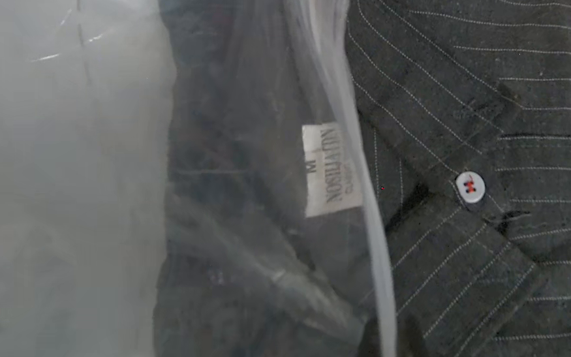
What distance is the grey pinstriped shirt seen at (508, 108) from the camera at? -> 16.9 cm
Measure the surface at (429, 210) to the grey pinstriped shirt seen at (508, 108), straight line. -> 5.4 cm
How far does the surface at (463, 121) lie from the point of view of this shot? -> 16.8 cm
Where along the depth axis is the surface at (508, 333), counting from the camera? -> 15.7 cm
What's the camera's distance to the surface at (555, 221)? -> 16.2 cm
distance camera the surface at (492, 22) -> 17.7 cm
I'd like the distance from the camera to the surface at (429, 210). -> 16.3 cm
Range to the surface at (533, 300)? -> 15.9 cm
